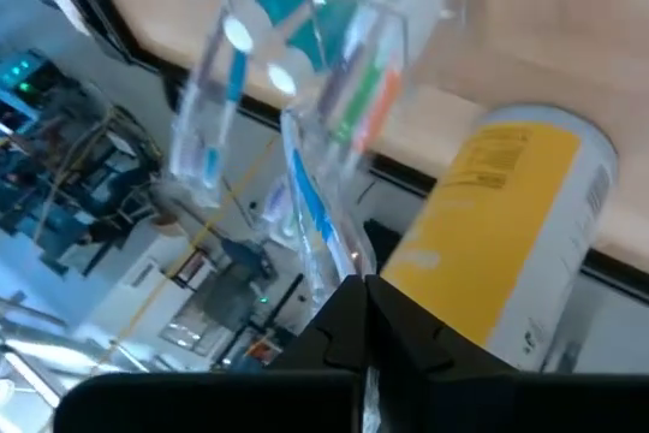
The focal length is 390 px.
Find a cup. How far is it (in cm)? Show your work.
Position in the image: (514, 229)
Edge pixels: (442, 177), (579, 264)
Apparent size = √((579 - 442)² + (264 - 177)²) = 162 px
True size ≈ 9.7 cm
Distance from the camera = focal length × true size / apparent size = 390 × 9.7 / 162 = 23.4 cm
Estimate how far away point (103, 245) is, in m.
3.802
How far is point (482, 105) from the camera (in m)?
0.290
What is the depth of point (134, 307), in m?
3.744
